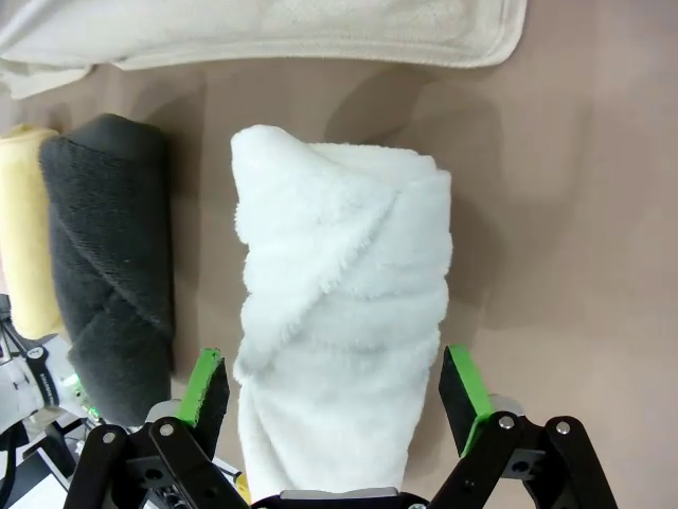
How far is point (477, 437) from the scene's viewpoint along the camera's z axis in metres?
0.095

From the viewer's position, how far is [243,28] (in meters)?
0.119

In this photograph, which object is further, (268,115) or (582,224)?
(268,115)

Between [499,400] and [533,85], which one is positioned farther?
[533,85]

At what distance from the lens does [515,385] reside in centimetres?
17.3

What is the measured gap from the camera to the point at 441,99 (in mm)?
155

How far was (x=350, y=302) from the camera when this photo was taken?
0.385ft

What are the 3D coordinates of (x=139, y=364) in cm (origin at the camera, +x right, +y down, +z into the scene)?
(-13.6, 6.8, 23.1)

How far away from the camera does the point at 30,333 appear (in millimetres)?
307

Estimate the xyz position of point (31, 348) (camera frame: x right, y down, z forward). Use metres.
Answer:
(-0.612, 0.169, 0.574)

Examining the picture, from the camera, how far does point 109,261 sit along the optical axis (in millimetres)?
194

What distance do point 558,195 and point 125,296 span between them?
237 mm

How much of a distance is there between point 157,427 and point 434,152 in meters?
0.149

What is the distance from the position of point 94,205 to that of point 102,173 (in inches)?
0.70

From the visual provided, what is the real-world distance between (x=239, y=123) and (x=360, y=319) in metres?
0.141

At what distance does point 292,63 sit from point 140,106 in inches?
5.21

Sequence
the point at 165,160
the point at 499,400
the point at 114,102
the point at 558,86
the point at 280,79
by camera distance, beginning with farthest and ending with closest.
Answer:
the point at 114,102, the point at 165,160, the point at 280,79, the point at 558,86, the point at 499,400

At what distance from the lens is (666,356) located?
0.438 ft

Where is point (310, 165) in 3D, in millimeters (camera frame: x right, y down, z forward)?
(-8, -28, 108)

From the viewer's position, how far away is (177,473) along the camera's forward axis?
0.075 meters

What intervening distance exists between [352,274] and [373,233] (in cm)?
1.3

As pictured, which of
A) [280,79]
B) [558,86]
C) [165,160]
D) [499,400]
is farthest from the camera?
[165,160]

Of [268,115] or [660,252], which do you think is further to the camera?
[268,115]
